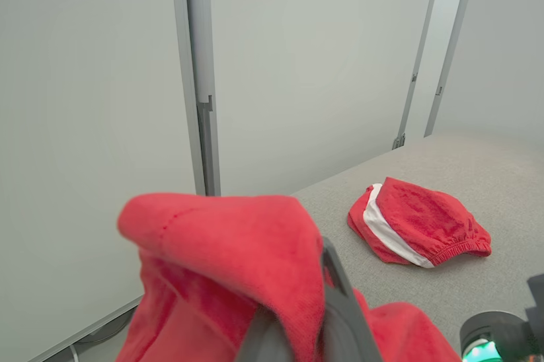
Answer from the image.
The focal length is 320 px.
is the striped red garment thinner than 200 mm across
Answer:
yes
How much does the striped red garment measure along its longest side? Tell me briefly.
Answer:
About 228 mm, I think.
